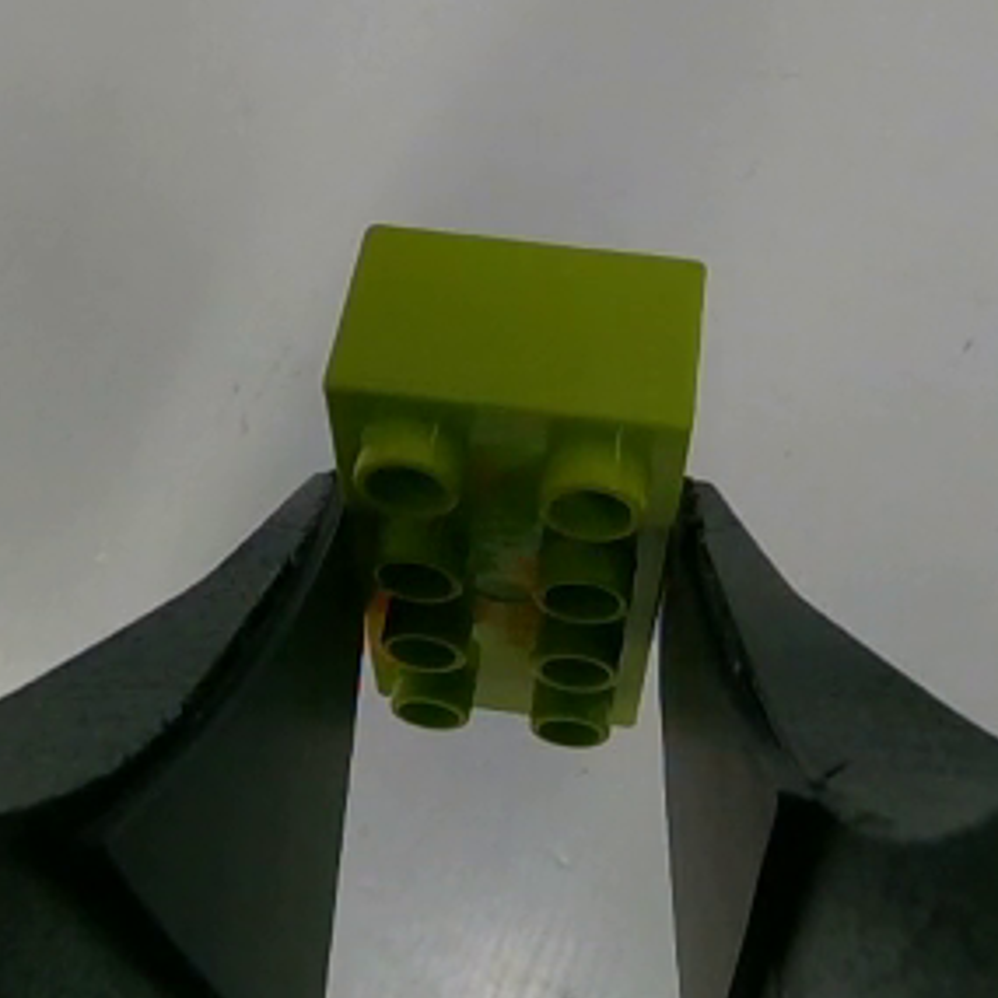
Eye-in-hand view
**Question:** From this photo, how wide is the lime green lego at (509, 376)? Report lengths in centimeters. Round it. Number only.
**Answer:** 3

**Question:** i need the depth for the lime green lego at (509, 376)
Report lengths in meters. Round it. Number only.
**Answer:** 0.12

